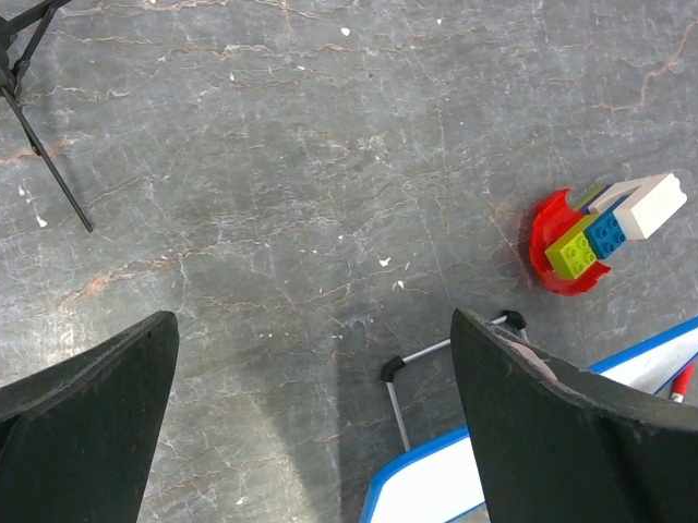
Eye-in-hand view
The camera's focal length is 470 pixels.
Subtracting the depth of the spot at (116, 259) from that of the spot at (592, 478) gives -257mm.
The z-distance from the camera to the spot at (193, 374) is 352mm.
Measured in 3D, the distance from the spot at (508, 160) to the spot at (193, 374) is 352mm.
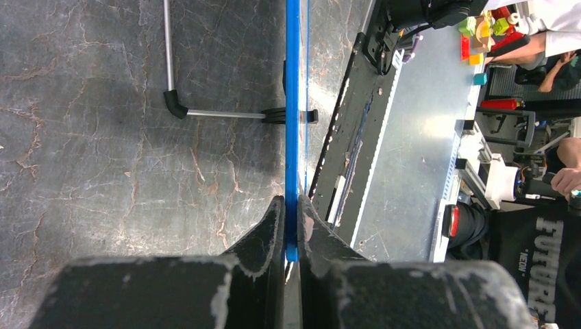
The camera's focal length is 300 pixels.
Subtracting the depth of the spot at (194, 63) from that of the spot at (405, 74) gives 279mm.
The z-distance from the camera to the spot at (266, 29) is 314mm.
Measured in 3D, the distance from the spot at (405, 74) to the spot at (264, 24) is 327mm.
